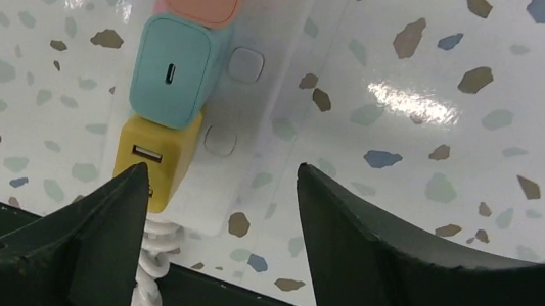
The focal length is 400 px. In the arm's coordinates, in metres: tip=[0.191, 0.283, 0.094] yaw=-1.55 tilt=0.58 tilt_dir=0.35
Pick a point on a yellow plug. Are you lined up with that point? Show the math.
Yellow plug: pixel (148, 143)
Where the gripper would land: (246, 126)
Error right in the image ~ -0.032 m
Error up in the image ~ 0.008 m, after correcting for the viewing angle (in raw pixels, the point is below the landing spot)
Image right, in the arm's axes = (cos(yaw), sin(yaw)) = (cos(-1.55), sin(-1.55)) = (0.021, -1.000)
Image up, in the arm's axes = (-sin(yaw), cos(yaw)) = (1.000, 0.021)
Move = error right * image right + error up * image up = -0.032 * (0.021, -1.000) + 0.008 * (1.000, 0.021) = (0.007, 0.032) m
Goal = tip + move = (0.191, 0.283) + (0.007, 0.032) = (0.198, 0.315) m
Distance to move = sqrt(0.007**2 + 0.032**2) = 0.033 m
Lined up (within 0.02 m)? 0.033 >= 0.02, so no
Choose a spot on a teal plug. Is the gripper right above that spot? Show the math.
Teal plug: pixel (182, 54)
Where the gripper would land: (246, 126)
Error right in the image ~ -0.017 m
Error up in the image ~ 0.042 m
Image right, in the arm's axes = (cos(yaw), sin(yaw)) = (cos(-1.55), sin(-1.55)) = (0.021, -1.000)
Image up, in the arm's axes = (-sin(yaw), cos(yaw)) = (1.000, 0.021)
Move = error right * image right + error up * image up = -0.017 * (0.021, -1.000) + 0.042 * (1.000, 0.021) = (0.042, 0.018) m
Goal = tip + move = (0.191, 0.283) + (0.042, 0.018) = (0.233, 0.301) m
Distance to move = sqrt(0.042**2 + 0.018**2) = 0.046 m
Lined up (within 0.02 m)? 0.046 >= 0.02, so no
